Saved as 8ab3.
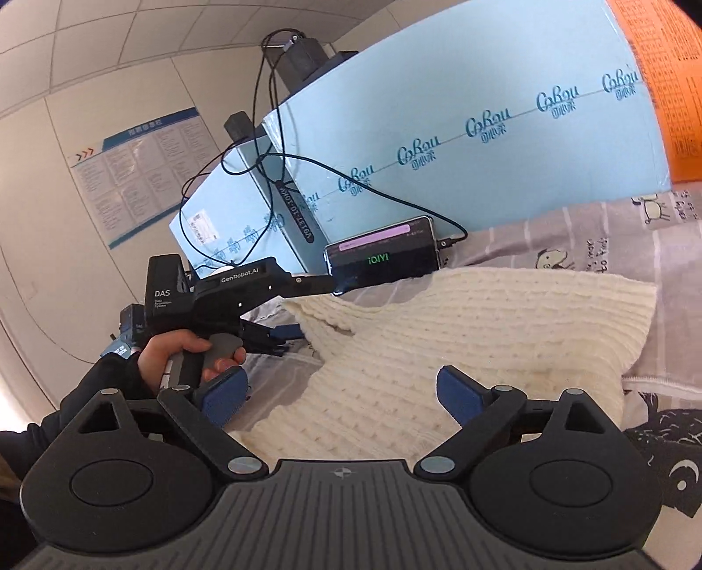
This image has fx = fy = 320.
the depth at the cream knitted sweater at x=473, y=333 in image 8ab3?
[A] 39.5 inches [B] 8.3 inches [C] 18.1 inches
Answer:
B
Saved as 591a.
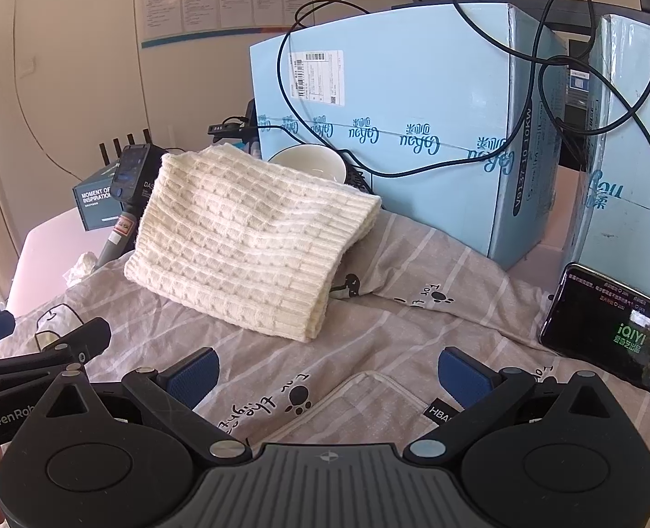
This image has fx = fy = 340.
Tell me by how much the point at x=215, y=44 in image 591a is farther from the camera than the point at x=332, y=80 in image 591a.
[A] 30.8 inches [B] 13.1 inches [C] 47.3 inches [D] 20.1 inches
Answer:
C
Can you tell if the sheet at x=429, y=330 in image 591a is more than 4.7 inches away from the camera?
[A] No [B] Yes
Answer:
B
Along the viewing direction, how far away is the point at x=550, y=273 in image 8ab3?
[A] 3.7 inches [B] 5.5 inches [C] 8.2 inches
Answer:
C
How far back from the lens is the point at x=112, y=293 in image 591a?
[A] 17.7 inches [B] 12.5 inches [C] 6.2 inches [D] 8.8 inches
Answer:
B
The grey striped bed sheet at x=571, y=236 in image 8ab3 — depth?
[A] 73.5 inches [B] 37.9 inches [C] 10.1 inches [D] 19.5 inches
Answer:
C
